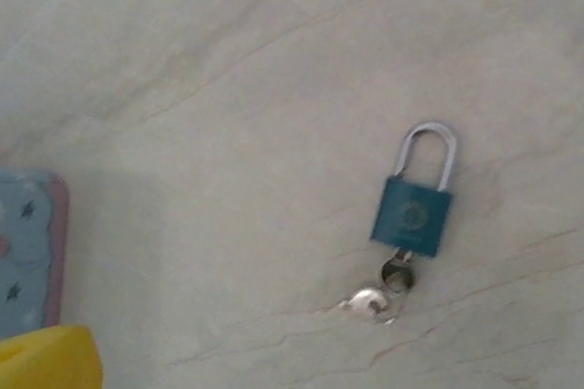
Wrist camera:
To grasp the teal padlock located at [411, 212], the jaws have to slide right.
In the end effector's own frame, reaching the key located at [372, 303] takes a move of 0.2 cm to the right, 7.0 cm down and 8.9 cm forward.
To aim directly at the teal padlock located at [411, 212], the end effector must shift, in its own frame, down.
